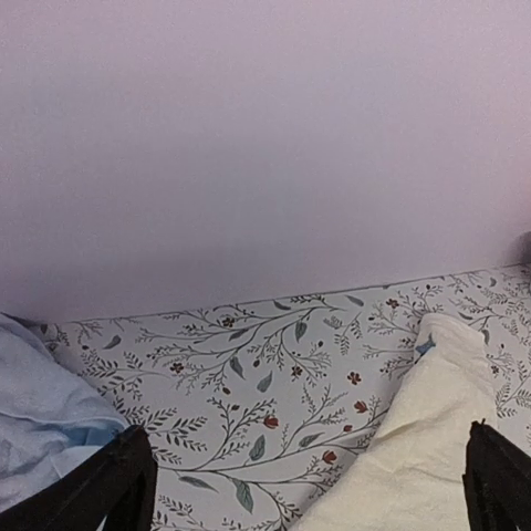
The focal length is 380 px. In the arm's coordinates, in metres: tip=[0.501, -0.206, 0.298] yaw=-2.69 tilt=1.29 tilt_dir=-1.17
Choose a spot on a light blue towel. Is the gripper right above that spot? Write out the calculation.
Light blue towel: at (32, 420)
Where the gripper would land: below the image
Offset right in the image: about -0.250 m
Offset up in the image: about 0.076 m
Image right, in the arm's axes = (cos(yaw), sin(yaw)) = (cos(-2.69), sin(-2.69)) = (-0.900, -0.436)
Image up, in the arm's axes = (-sin(yaw), cos(yaw)) = (0.436, -0.900)
Move = offset right * image right + offset up * image up = -0.250 * (-0.900, -0.436) + 0.076 * (0.436, -0.900) = (0.258, 0.041) m
Goal = tip + move = (0.501, -0.206) + (0.258, 0.041) = (0.759, -0.165) m
Length of the move = sqrt(0.258^2 + 0.041^2) = 0.261 m
Lined up (within 0.02 m)? 0.261 >= 0.02, so no
